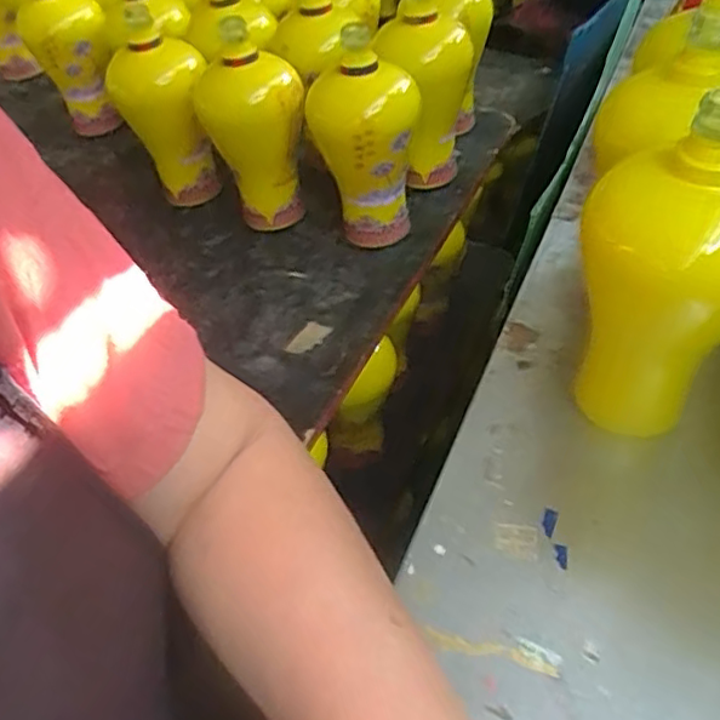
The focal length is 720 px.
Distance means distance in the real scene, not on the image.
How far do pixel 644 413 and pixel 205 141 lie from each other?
1.749 feet

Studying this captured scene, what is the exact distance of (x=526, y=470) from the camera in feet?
1.479

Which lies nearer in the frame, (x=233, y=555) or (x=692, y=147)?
(x=233, y=555)

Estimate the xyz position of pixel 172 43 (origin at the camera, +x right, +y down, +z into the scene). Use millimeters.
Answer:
(-186, -315, 715)

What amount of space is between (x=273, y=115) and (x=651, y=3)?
0.514 meters

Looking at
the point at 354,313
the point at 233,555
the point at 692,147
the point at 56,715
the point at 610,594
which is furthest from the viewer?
the point at 354,313

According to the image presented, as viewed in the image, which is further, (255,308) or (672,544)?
(255,308)

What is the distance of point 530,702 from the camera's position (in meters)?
0.350

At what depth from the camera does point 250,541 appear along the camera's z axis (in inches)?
11.85

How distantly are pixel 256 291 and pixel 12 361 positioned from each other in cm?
49.0

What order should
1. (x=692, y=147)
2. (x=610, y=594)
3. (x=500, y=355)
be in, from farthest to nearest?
(x=500, y=355) → (x=610, y=594) → (x=692, y=147)

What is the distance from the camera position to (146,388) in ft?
0.943

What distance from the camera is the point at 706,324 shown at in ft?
1.269

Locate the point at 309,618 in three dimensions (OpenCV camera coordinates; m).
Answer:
(-0.019, 0.099, 0.276)

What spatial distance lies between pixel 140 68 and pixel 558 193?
0.432m

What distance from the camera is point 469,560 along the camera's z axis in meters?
0.408

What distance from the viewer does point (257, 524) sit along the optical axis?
30.4 centimetres

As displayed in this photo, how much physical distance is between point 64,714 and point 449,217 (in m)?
0.641

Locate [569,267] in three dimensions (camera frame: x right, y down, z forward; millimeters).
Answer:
(171, -76, 590)

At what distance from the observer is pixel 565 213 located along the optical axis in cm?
63.3

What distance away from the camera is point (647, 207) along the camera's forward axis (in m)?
0.363

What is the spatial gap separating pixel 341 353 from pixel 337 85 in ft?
0.894

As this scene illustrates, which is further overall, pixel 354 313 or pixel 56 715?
pixel 354 313
